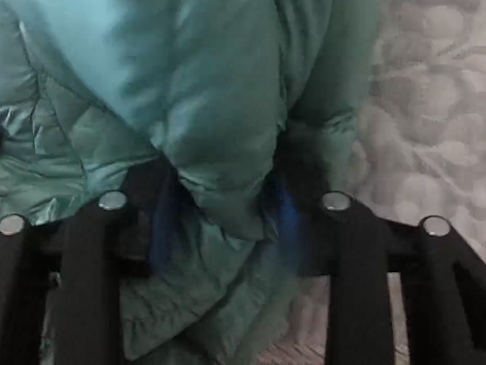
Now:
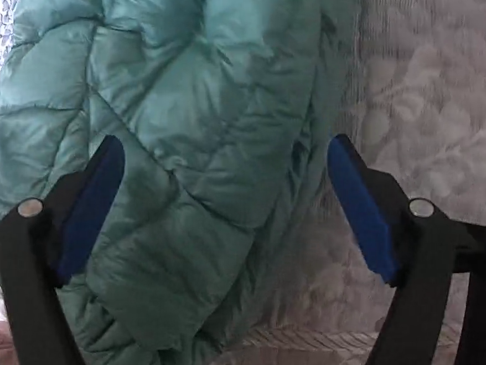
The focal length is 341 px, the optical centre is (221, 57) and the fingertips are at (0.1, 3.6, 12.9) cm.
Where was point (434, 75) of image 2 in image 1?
out of view
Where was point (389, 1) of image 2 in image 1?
out of view
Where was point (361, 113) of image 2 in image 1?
[422, 78]
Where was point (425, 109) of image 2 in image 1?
out of view
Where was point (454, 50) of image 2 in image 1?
out of view
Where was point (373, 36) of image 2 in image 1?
out of view
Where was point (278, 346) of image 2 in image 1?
[305, 364]
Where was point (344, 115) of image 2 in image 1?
[401, 81]
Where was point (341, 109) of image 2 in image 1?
[397, 72]
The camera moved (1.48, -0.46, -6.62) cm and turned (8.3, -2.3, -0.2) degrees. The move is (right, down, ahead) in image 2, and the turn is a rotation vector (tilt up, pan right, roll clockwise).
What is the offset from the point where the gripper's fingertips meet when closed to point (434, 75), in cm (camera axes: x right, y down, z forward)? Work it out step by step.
In image 1: out of view, so can't triangulate
Estimated depth ≈ 19.3 cm
Right of the camera ≈ 14.0 cm
Down from the camera ≈ 1.2 cm
Offset = (right, down, depth) - fingertips = (14.0, 1.2, 19.3) - (0.1, 3.6, 12.9) = (13.9, -2.4, 6.4) cm
Between the fingers? no
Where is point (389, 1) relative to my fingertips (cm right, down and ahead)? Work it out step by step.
In image 1: out of view, so can't triangulate
Estimated depth ≈ 21.8 cm
Right of the camera ≈ 11.9 cm
Down from the camera ≈ -4.0 cm
Offset = (right, down, depth) - fingertips = (11.9, -4.0, 21.8) - (0.1, 3.6, 12.9) = (11.8, -7.6, 8.9) cm
Between the fingers? no
